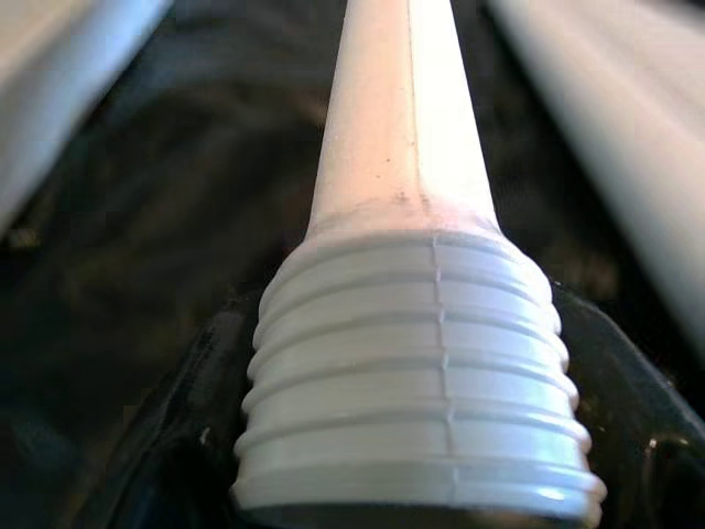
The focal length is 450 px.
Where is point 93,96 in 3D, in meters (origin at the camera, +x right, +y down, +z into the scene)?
(-0.107, -0.065, 0.180)

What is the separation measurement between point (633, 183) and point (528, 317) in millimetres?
85

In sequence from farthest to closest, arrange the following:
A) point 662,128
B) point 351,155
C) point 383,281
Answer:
point 662,128 → point 351,155 → point 383,281

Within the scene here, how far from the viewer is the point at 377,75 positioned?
0.313 ft

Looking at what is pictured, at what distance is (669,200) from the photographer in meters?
0.109

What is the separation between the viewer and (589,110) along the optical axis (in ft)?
0.487

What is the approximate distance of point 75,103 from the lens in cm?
17.6

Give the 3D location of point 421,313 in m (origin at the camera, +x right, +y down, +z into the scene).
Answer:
(0.008, 0.007, 0.056)

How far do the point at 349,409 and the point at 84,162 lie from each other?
0.134 metres

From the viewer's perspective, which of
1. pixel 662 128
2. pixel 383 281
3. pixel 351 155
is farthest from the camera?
pixel 662 128

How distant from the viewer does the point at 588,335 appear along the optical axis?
0.067m

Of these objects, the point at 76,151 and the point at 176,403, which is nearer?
the point at 176,403

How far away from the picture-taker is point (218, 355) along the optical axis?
6.7cm

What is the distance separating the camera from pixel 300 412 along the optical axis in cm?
5.5

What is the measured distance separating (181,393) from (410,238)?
38 millimetres

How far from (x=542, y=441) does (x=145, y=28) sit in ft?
0.888

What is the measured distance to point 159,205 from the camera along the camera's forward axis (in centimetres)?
12.8

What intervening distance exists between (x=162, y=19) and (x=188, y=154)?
0.158 meters

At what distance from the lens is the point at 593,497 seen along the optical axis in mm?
55

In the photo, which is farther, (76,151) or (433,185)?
(76,151)

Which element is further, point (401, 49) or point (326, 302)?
point (401, 49)

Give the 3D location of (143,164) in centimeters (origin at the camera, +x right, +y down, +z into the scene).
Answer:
(-6.7, -2.9, 14.1)
